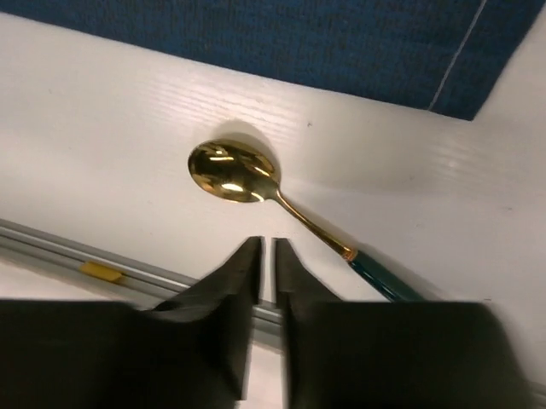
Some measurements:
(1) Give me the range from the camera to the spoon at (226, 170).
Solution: 16.7 cm
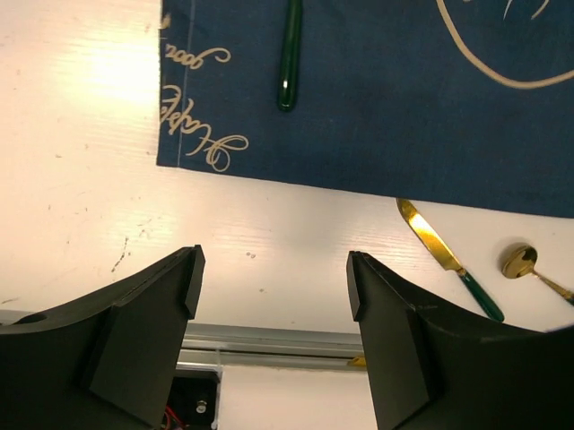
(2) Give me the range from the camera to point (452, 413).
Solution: 6.5 cm
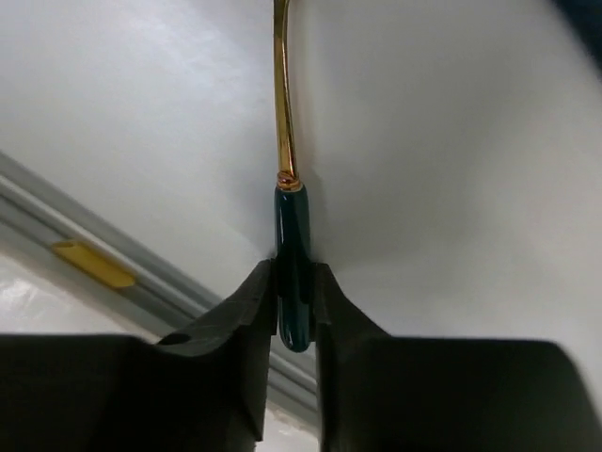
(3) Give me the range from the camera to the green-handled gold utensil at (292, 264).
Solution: 13.7 cm
